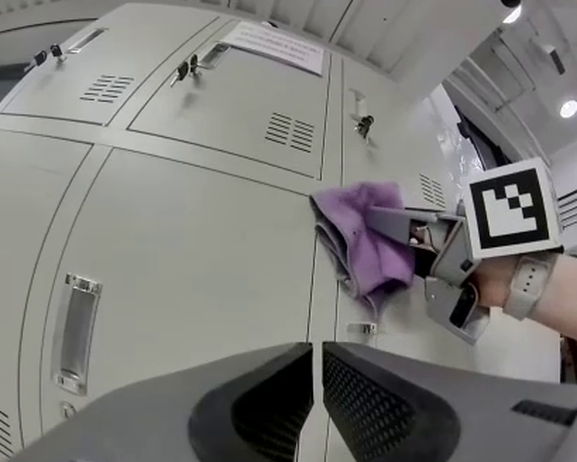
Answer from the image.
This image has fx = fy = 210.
I need to know which of the purple cloth seen at (361,242) and the spot at pixel (230,44) is farther from the camera.
Answer: the spot at pixel (230,44)
Can you tell me whether the spot at pixel (464,301) or the spot at pixel (208,64) is closer to the camera?
Answer: the spot at pixel (464,301)
How long would a straight line from the spot at pixel (464,301) to the purple cloth seen at (361,242) be?
Answer: approximately 0.124 m
For this image, is the camera closer to the spot at pixel (405,64) or not, when compared with the spot at pixel (466,127)? True or false?
Answer: true
In terms of distance to the camera, which is greater: the spot at pixel (383,399) or the spot at pixel (199,120)?
Answer: the spot at pixel (199,120)
